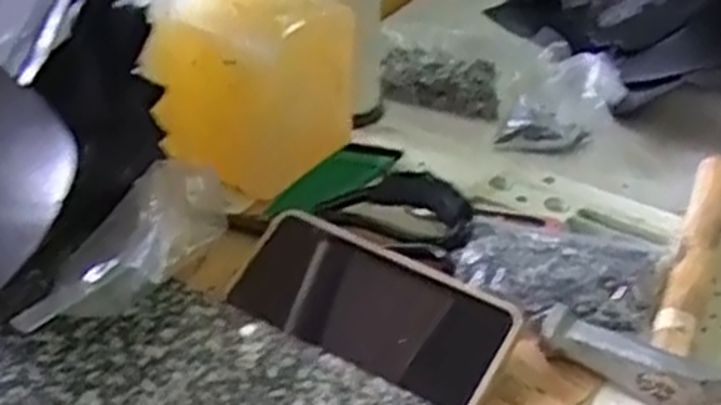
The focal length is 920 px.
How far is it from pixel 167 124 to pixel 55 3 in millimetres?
139

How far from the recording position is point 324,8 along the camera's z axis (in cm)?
63.3

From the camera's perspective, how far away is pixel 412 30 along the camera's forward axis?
33.97 inches

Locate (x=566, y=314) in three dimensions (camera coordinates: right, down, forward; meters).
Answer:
(0.112, 0.061, 0.504)

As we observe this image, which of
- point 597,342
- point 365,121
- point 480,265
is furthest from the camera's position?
point 365,121

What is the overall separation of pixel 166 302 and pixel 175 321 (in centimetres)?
2.0

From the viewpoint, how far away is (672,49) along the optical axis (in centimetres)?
90.0

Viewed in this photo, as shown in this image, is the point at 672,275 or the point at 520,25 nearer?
the point at 672,275

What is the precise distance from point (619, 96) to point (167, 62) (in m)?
0.368

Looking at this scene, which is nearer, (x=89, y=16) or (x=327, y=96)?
(x=89, y=16)

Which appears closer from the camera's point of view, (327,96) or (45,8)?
(45,8)

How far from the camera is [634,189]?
0.720 metres

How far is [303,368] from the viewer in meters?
0.480

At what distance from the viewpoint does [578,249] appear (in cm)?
55.8

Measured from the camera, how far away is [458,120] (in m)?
0.781

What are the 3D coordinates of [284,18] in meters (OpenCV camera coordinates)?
(-0.051, -0.124, 0.616)

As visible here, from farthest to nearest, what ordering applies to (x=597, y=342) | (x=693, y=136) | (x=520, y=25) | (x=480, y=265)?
(x=520, y=25)
(x=693, y=136)
(x=480, y=265)
(x=597, y=342)

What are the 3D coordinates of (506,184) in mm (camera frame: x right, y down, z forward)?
(102, -13, 649)

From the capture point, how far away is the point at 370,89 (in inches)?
28.33

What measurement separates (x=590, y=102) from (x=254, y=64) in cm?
29.6

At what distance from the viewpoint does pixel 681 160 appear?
726mm

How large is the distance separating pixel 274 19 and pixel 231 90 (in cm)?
5.9

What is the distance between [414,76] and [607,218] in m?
0.249
